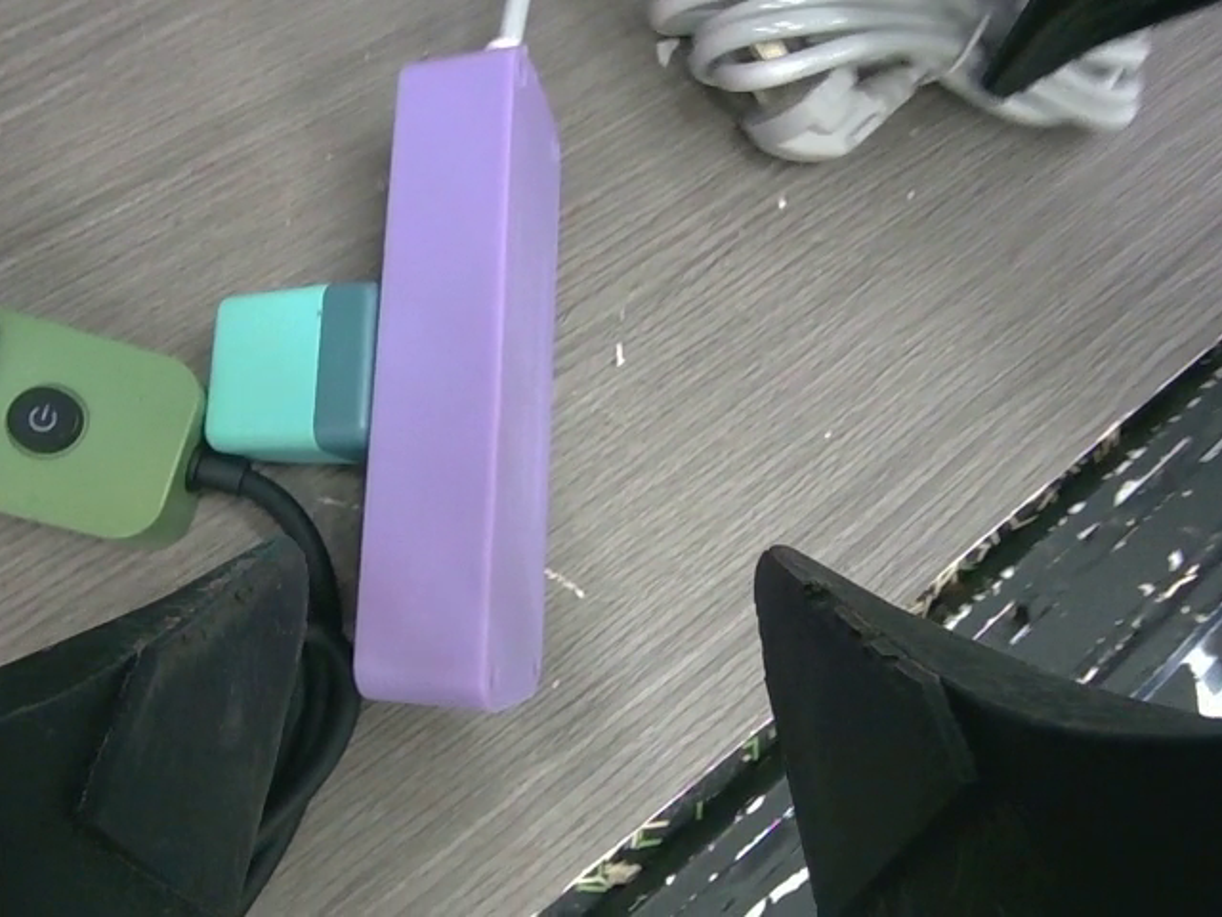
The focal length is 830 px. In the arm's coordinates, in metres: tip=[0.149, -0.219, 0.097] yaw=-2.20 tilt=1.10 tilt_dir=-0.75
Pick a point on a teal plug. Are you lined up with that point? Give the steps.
Teal plug: at (291, 352)
Going straight down, the gripper lands at: (503, 574)
Offset right in the picture ≈ -0.047 m
Offset up in the picture ≈ 0.053 m
Picture right, in the arm's axes = (cos(yaw), sin(yaw)) = (cos(-2.20), sin(-2.20)) = (-0.589, -0.808)
Picture up, in the arm's axes = (-sin(yaw), cos(yaw)) = (0.808, -0.589)
Move = offset right · picture right + offset up · picture up = -0.047 · (-0.589, -0.808) + 0.053 · (0.808, -0.589) = (0.071, 0.007) m
Target = tip + move = (0.149, -0.219) + (0.071, 0.007) = (0.220, -0.212) m
Distance to move = √(0.071² + 0.007²) = 0.071 m
Lined up (within 0.02 m)? 0.071 ≥ 0.02, so no
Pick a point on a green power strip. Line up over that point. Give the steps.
Green power strip: at (67, 444)
Going straight down, the gripper lands at: (503, 574)
Offset right in the picture ≈ -0.096 m
Offset up in the picture ≈ 0.030 m
Picture right, in the arm's axes = (cos(yaw), sin(yaw)) = (cos(-2.20), sin(-2.20)) = (-0.589, -0.808)
Picture up, in the arm's axes = (-sin(yaw), cos(yaw)) = (0.808, -0.589)
Move = offset right · picture right + offset up · picture up = -0.096 · (-0.589, -0.808) + 0.030 · (0.808, -0.589) = (0.081, 0.060) m
Target = tip + move = (0.149, -0.219) + (0.081, 0.060) = (0.230, -0.159) m
Distance to move = √(0.081² + 0.060²) = 0.101 m
Already lined up (within 0.02 m)? 0.101 ≥ 0.02, so no
